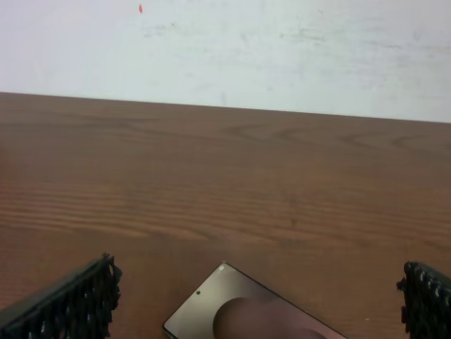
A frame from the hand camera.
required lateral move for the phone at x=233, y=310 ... left
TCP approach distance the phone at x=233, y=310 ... 0.101 m
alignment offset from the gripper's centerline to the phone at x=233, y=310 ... 0.026 m to the left, then 0.139 m down
